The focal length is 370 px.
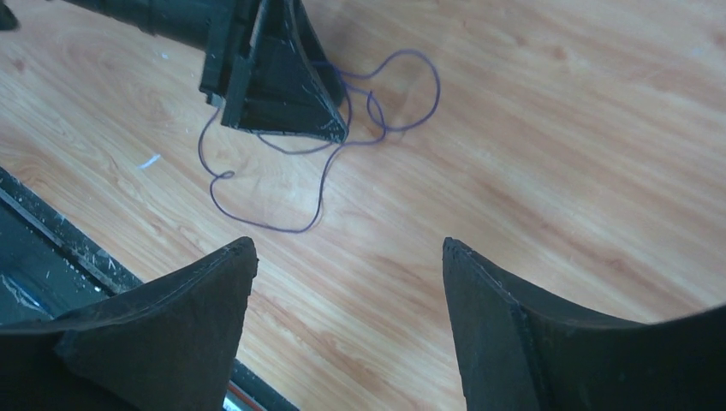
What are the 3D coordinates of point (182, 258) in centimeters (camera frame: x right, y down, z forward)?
(-17.5, 5.4, 36.4)

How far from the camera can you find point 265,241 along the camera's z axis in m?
0.339

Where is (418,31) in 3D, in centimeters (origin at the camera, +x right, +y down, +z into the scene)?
(4.8, -13.9, 29.6)

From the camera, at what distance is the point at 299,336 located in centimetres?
33.3

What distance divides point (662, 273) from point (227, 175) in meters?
0.359

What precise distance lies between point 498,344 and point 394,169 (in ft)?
0.754

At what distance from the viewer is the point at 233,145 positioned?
0.344 m

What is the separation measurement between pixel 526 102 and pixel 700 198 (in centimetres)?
13.3

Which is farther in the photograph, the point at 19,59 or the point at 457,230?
the point at 19,59

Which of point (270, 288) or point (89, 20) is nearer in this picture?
point (270, 288)

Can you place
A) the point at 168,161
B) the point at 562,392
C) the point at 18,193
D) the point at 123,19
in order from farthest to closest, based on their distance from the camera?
1. the point at 18,193
2. the point at 168,161
3. the point at 123,19
4. the point at 562,392

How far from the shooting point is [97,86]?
0.385 metres

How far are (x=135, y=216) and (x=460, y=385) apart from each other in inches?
13.80

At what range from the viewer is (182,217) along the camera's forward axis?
362 mm

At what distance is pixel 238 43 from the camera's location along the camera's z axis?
209mm

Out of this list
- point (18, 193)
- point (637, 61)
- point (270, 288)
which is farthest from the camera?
point (18, 193)

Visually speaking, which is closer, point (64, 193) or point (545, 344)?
point (545, 344)

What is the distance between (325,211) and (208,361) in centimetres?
22.2

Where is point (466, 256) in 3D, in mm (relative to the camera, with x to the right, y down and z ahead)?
(34, 17, 116)

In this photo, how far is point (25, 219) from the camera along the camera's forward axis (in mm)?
423

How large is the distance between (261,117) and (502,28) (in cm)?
19.4

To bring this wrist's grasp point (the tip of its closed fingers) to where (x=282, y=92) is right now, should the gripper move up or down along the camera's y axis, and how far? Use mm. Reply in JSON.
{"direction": "up", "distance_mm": 88}

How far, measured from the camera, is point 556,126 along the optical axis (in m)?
0.272

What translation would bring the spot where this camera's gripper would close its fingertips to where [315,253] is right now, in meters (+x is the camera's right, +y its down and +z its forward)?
(-0.033, 0.026, 0.177)

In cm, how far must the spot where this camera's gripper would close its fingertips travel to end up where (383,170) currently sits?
16.7

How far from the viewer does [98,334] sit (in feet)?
0.202

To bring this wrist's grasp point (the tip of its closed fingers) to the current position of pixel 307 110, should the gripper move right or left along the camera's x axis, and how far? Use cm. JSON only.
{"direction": "left", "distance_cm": 2.8}
